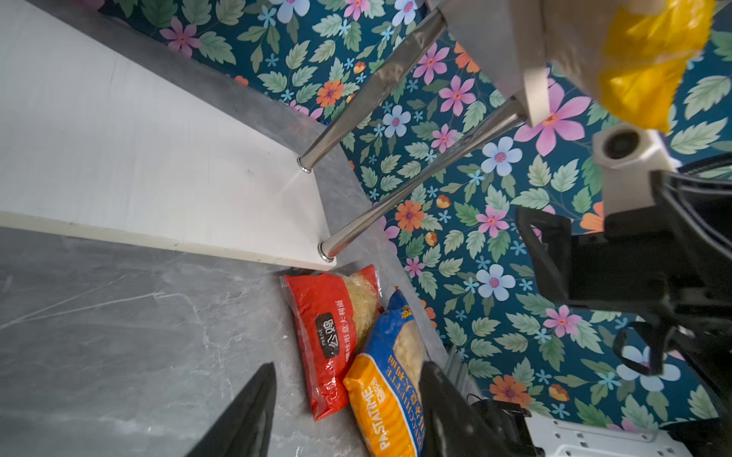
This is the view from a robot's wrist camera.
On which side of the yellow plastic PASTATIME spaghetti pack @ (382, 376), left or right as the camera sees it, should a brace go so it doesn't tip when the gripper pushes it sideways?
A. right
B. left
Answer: A
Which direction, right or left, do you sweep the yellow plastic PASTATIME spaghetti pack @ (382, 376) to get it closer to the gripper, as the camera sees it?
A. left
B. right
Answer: A
